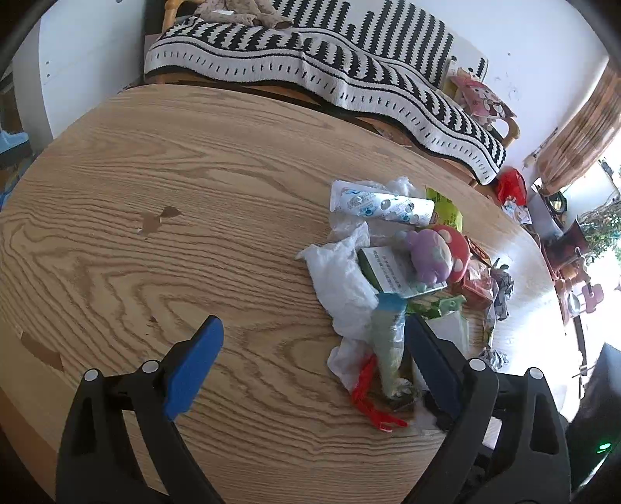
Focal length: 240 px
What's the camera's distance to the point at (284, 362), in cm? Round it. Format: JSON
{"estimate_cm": 16}

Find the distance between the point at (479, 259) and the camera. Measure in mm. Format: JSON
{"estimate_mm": 263}

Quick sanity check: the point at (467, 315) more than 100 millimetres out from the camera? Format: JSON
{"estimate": true}

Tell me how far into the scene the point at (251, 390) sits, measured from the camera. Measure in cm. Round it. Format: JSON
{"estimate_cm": 14}

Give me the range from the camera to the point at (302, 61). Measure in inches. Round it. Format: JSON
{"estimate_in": 24}

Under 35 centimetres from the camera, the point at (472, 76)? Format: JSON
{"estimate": false}

